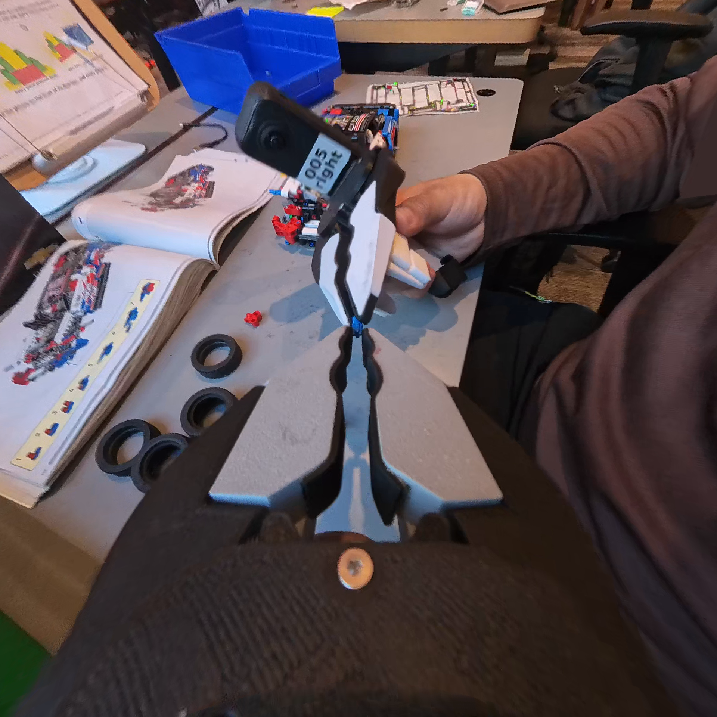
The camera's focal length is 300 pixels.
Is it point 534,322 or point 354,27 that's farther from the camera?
point 354,27
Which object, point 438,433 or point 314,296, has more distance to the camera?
point 314,296
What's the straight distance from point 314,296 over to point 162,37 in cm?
67.9 cm
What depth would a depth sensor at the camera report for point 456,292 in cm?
31.3 cm
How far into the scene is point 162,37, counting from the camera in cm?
57.2 cm
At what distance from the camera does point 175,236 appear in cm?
34.7 cm
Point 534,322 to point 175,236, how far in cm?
44.7 cm
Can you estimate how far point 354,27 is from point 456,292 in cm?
68.1 cm
